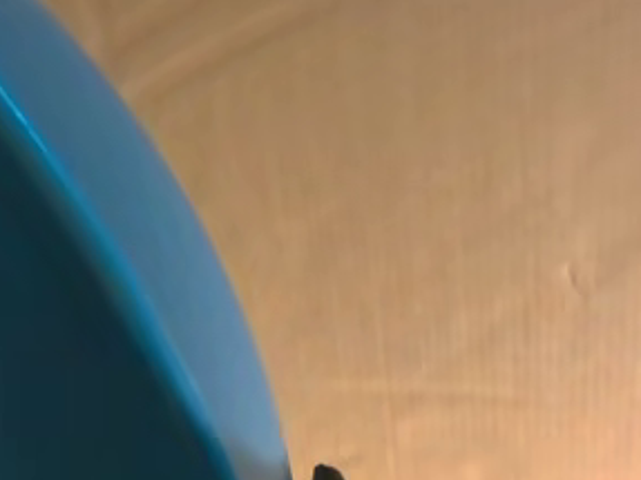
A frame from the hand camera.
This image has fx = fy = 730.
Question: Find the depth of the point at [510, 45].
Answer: 14.4 inches.

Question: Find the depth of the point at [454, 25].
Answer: 14.4 inches.

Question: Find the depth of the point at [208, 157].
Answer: 16.6 inches.

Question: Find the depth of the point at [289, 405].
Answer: 18.9 inches.

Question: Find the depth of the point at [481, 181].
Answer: 15.5 inches.

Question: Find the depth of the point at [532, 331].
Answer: 16.5 inches.

